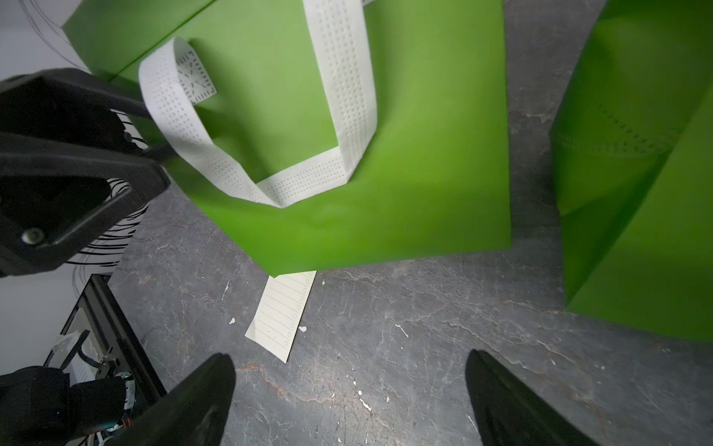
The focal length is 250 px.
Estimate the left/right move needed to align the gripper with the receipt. 8.3 cm to the left
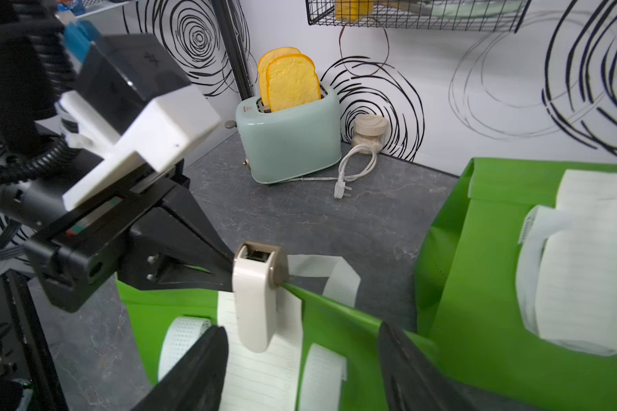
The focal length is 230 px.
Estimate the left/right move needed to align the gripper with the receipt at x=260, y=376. 3.2 cm to the left
